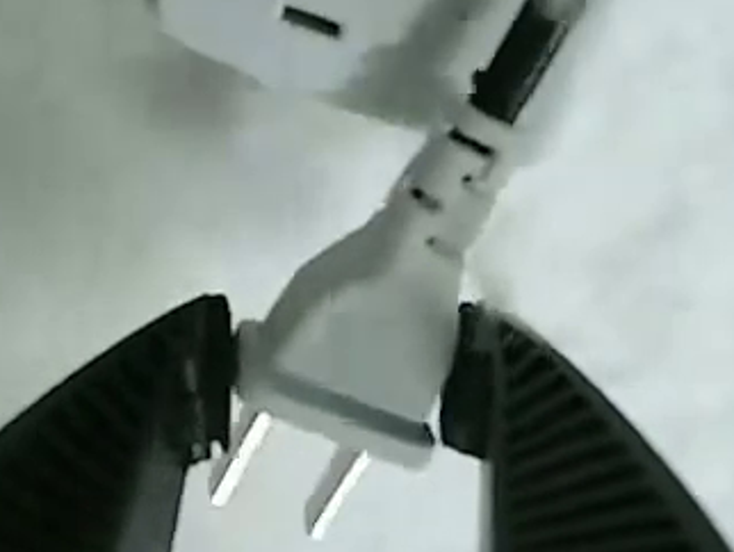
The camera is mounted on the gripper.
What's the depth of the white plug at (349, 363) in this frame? Along the camera's viewing axis, the white plug at (349, 363) is 12.1 cm out.
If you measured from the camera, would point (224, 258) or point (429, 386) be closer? Looking at point (224, 258) and point (429, 386), the camera sits closer to point (429, 386).
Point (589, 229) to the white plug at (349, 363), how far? The distance from point (589, 229) to the white plug at (349, 363) is 5.2 cm.
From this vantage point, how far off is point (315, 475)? Looking through the camera, point (315, 475) is about 17.6 cm away.
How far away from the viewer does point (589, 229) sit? From where the picture was taken, point (589, 229) is about 15.6 cm away.
